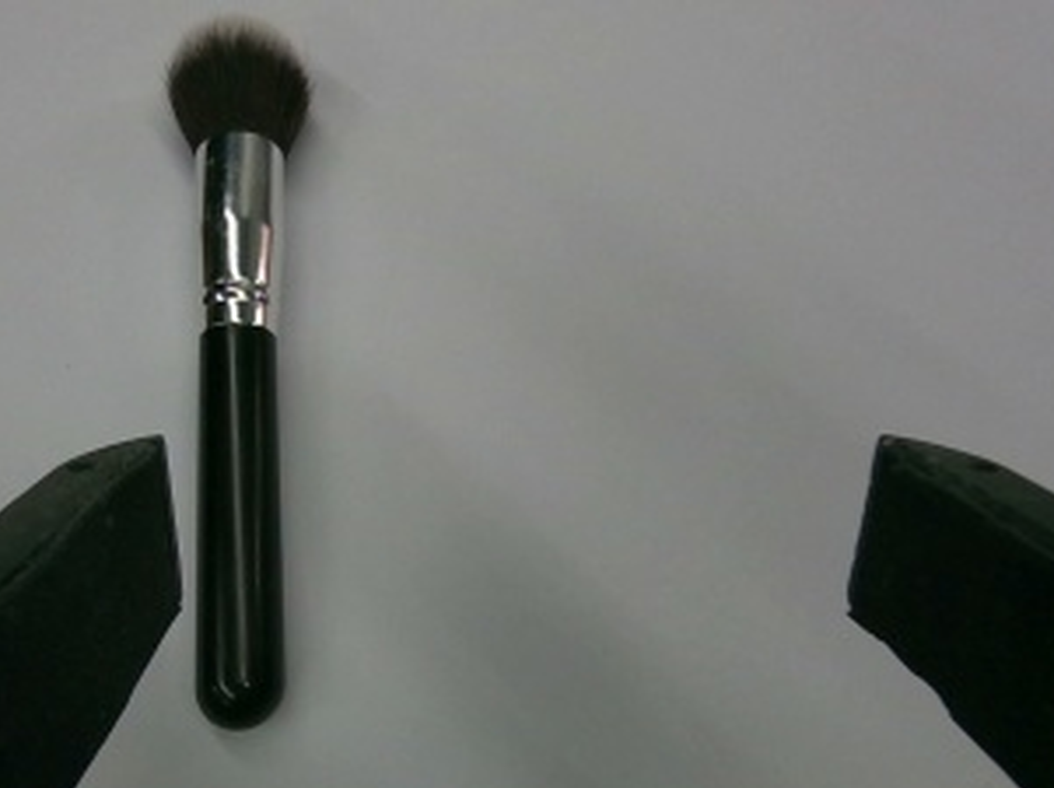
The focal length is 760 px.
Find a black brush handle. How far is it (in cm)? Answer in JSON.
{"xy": [239, 635], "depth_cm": 14.6}
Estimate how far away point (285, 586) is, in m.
0.157
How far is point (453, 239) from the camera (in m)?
0.194
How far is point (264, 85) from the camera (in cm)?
18.3
